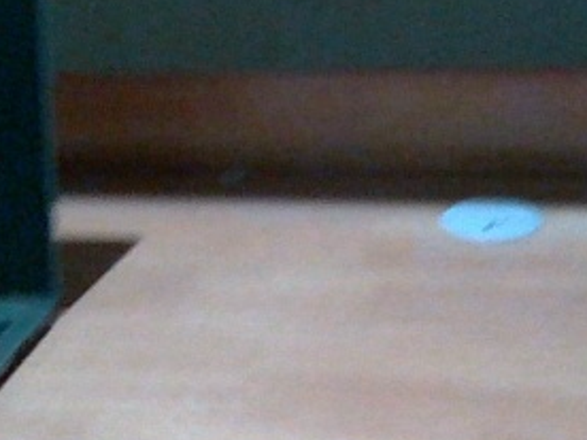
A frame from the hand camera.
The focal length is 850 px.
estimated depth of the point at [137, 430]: 38.9 centimetres.
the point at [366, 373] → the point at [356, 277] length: 11.2 centimetres.
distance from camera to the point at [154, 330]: 48.2 centimetres.
